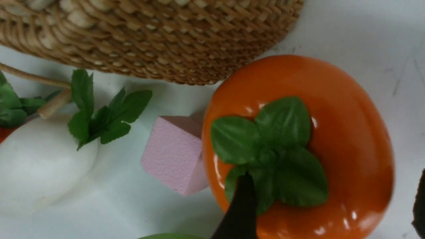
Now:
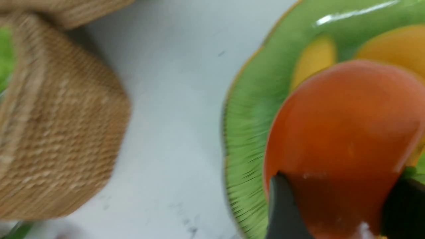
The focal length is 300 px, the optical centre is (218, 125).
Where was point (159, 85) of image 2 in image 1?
out of view
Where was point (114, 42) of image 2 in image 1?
out of view
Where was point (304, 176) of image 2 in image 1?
moved
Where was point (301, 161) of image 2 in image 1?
moved
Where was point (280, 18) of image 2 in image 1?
out of view
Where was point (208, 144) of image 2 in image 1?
out of view
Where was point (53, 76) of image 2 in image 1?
out of view
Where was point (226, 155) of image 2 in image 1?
out of view
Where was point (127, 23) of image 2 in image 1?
out of view
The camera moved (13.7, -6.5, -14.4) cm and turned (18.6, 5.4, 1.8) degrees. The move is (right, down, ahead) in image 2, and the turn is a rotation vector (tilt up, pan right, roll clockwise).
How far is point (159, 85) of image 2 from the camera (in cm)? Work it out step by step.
In image 1: out of view, so can't triangulate
Estimated depth: about 34.4 cm
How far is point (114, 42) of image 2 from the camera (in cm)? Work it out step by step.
In image 1: out of view, so can't triangulate
Estimated depth: about 39.1 cm
